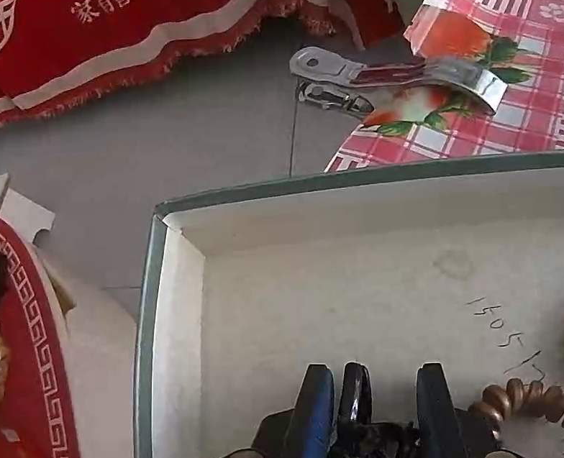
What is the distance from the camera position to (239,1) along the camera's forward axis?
80.0cm

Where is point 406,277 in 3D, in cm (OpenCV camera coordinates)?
(3.9, 1.5, 13.6)

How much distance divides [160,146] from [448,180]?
928 mm

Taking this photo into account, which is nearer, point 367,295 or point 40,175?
point 367,295

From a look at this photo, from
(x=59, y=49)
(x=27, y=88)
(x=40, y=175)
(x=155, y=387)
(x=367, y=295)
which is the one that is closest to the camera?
(x=155, y=387)

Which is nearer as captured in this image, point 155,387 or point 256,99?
point 155,387

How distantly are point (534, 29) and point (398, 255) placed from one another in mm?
149

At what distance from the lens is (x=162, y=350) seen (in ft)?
0.405

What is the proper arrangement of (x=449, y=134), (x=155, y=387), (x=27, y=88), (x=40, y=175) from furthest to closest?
(x=40, y=175) → (x=27, y=88) → (x=449, y=134) → (x=155, y=387)

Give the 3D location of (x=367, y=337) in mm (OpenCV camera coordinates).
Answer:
(26, 33, 132)

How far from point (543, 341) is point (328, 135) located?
0.763 meters

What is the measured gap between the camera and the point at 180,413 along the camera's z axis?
0.407ft

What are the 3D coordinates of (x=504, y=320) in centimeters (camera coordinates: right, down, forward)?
(6.7, 2.8, 12.1)

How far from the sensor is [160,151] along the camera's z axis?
96.5 cm

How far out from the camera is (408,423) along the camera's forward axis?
0.109 m

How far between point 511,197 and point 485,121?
5.9cm

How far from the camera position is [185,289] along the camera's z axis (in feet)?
0.469

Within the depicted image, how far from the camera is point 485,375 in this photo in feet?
0.379

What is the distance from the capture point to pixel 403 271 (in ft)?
0.450

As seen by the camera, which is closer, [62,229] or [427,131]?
[427,131]

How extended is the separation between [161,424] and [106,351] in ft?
1.447

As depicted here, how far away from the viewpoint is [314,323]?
0.456 ft

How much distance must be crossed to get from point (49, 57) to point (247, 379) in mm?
1086
